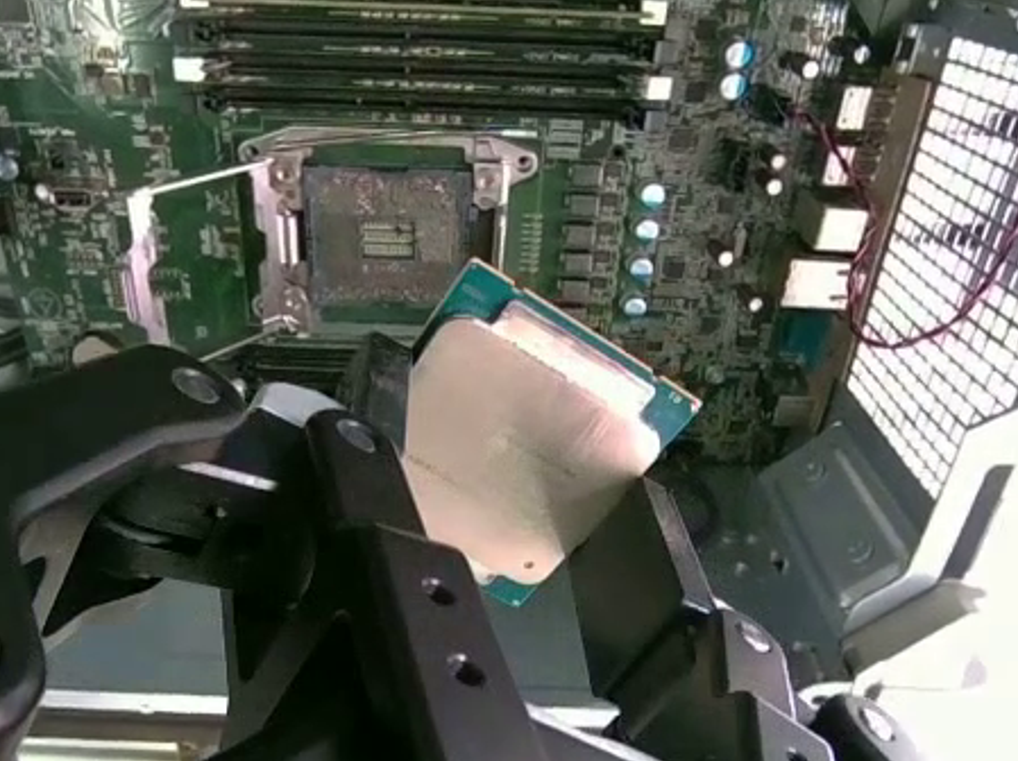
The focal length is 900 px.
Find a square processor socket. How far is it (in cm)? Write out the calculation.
Position in the image: (386, 232)
Endpoints: (308, 238), (471, 241)
Apparent size = sqrt((471 - 308)^2 + (241 - 238)^2) = 163 px
Physical size ≈ 5.9 cm
Distance = focal length * physical size / apparent size = 900 * 5.9 / 163 = 32.6 cm
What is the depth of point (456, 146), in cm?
30.6
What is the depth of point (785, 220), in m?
0.317
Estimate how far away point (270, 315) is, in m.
0.335
